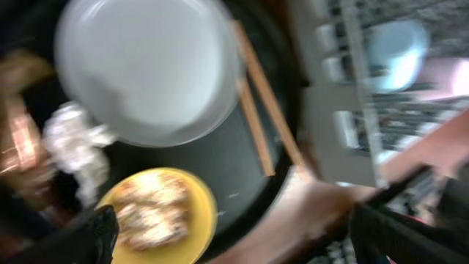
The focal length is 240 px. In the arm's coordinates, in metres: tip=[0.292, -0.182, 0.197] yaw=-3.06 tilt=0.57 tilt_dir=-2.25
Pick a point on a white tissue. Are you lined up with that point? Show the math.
White tissue: pixel (70, 138)
Going straight down, the gripper lands at: (163, 150)
Offset right in the picture ≈ -0.088 m
Offset up in the picture ≈ 0.019 m
Picture right, in the arm's axes = (cos(yaw), sin(yaw)) = (cos(-3.06), sin(-3.06)) = (-0.997, -0.082)
Picture up, in the arm's axes = (-sin(yaw), cos(yaw)) = (0.082, -0.997)
Move = offset right * picture right + offset up * picture up = -0.088 * (-0.997, -0.082) + 0.019 * (0.082, -0.997) = (0.089, -0.012) m
New position = tip + move = (0.292, -0.182) + (0.089, -0.012) = (0.381, -0.194) m
Length of the move = sqrt(0.089^2 + (-0.012)^2) = 0.090 m
Lined up (within 0.02 m)? 0.090 >= 0.02, so no
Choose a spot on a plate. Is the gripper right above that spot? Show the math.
Plate: pixel (143, 70)
Going straight down, the gripper lands at: (163, 150)
Offset right in the picture ≈ -0.022 m
Offset up in the picture ≈ 0.093 m
Picture right, in the arm's axes = (cos(yaw), sin(yaw)) = (cos(-3.06), sin(-3.06)) = (-0.997, -0.082)
Picture up, in the arm's axes = (-sin(yaw), cos(yaw)) = (0.082, -0.997)
Move = offset right * picture right + offset up * picture up = -0.022 * (-0.997, -0.082) + 0.093 * (0.082, -0.997) = (0.030, -0.091) m
New position = tip + move = (0.292, -0.182) + (0.030, -0.091) = (0.322, -0.273) m
Length of the move = sqrt(0.030^2 + (-0.091)^2) = 0.096 m
Lined up (within 0.02 m)? 0.096 >= 0.02, so no
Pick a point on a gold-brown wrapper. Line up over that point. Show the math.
Gold-brown wrapper: pixel (21, 138)
Going straight down, the gripper lands at: (163, 150)
Offset right in the picture ≈ -0.125 m
Offset up in the picture ≈ 0.019 m
Picture right, in the arm's axes = (cos(yaw), sin(yaw)) = (cos(-3.06), sin(-3.06)) = (-0.997, -0.082)
Picture up, in the arm's axes = (-sin(yaw), cos(yaw)) = (0.082, -0.997)
Move = offset right * picture right + offset up * picture up = -0.125 * (-0.997, -0.082) + 0.019 * (0.082, -0.997) = (0.126, -0.009) m
New position = tip + move = (0.292, -0.182) + (0.126, -0.009) = (0.418, -0.191) m
Length of the move = sqrt(0.126^2 + (-0.009)^2) = 0.126 m
Lined up before moving (within 0.02 m)? 0.126 >= 0.02, so no
